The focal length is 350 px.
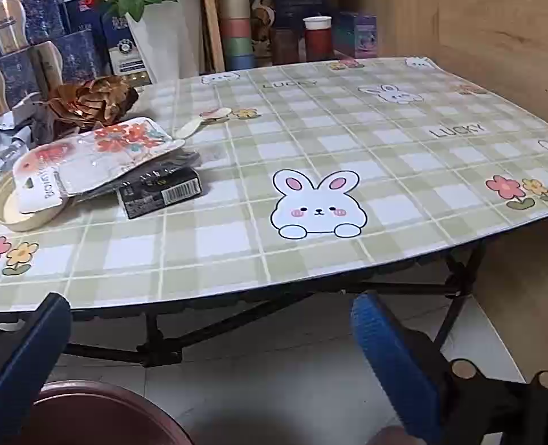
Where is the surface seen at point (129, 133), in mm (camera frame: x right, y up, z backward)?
(-152, 95, -341)

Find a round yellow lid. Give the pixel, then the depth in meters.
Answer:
(11, 207), 0.270 meters

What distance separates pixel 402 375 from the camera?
8.3 centimetres

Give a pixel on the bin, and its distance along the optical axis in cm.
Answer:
(76, 410), 30.4 cm

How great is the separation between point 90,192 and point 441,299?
0.801 meters

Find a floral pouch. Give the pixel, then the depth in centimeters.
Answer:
(93, 159), 29.2 centimeters

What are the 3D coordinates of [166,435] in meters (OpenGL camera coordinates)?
(-0.090, -0.201, -0.272)

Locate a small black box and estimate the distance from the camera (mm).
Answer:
[162,190], 266 mm

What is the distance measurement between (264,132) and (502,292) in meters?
0.664

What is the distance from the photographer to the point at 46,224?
260mm

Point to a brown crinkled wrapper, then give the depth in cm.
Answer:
[93, 102], 34.5 cm

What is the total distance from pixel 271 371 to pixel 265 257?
20.55 inches

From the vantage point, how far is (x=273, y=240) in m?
0.239

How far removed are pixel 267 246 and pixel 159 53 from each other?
1.967 feet

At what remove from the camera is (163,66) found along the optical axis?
66.7cm

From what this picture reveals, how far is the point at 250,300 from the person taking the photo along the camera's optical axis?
20.7 centimetres

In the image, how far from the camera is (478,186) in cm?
27.9

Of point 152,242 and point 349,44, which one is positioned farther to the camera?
point 349,44

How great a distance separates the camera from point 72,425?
0.314 m

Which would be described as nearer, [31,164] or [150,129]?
[31,164]

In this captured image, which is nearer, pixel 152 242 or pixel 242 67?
pixel 152 242

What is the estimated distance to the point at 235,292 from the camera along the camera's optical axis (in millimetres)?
203
